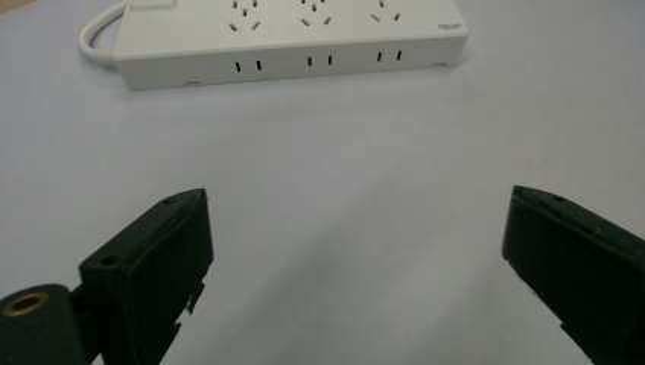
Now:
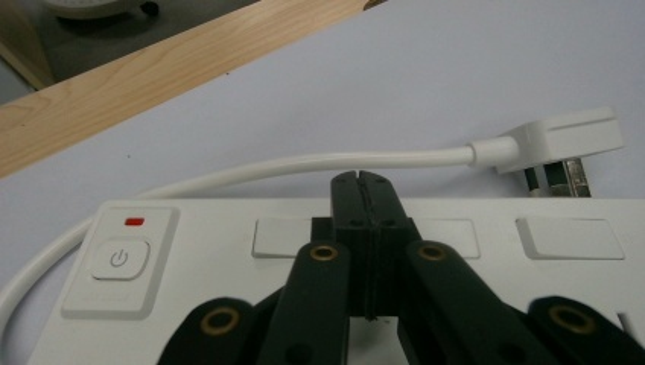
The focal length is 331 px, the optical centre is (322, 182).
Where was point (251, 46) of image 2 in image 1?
out of view
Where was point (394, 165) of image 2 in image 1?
out of view
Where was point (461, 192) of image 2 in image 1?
out of view
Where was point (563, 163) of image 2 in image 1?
out of view
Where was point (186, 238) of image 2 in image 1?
out of view
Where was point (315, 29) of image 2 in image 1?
out of view
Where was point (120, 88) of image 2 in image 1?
out of view
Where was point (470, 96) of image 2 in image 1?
out of view
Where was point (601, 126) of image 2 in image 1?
out of view
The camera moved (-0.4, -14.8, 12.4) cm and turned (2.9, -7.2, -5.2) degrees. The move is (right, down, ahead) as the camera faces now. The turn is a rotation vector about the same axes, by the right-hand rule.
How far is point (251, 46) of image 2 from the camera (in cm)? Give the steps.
Match in image 1: out of view, so can't triangulate
Depth by eye ≈ 24.9 cm
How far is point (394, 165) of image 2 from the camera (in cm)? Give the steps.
Match in image 1: out of view, so can't triangulate
Depth by eye ≈ 12.9 cm
